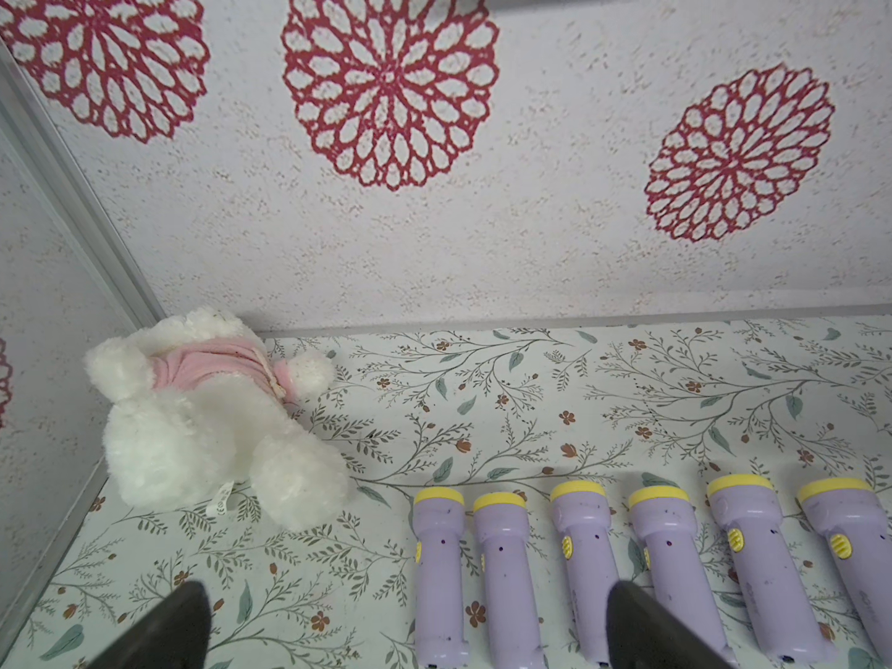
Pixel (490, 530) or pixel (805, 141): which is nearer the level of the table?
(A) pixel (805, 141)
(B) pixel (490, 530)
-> (B)
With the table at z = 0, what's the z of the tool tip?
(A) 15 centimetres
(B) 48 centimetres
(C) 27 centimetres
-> (C)
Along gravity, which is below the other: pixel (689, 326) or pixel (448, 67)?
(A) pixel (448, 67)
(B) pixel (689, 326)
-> (B)
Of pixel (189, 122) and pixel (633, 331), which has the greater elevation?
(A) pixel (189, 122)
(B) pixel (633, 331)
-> (A)
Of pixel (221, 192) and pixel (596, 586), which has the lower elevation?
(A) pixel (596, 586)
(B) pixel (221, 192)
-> (A)
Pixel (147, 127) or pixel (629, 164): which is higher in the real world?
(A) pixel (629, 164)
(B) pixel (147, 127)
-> (B)
